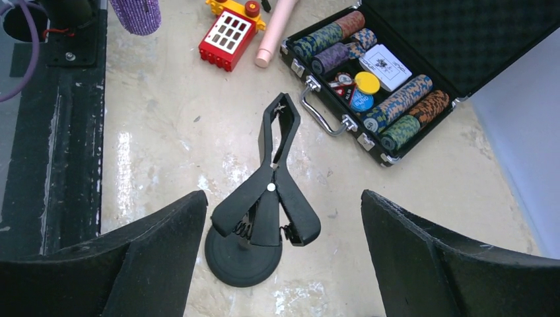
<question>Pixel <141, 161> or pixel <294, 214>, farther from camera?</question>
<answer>pixel <141, 161></answer>
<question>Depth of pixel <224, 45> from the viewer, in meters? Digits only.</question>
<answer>0.495</answer>
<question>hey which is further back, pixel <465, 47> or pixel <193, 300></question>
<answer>pixel <465, 47></answer>
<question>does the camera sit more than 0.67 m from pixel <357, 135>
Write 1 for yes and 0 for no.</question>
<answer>0</answer>
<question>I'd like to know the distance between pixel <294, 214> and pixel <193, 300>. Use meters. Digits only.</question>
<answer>0.313</answer>
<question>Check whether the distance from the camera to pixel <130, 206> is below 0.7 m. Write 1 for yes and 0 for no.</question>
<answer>1</answer>
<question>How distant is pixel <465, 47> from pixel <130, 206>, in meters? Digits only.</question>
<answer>0.625</answer>
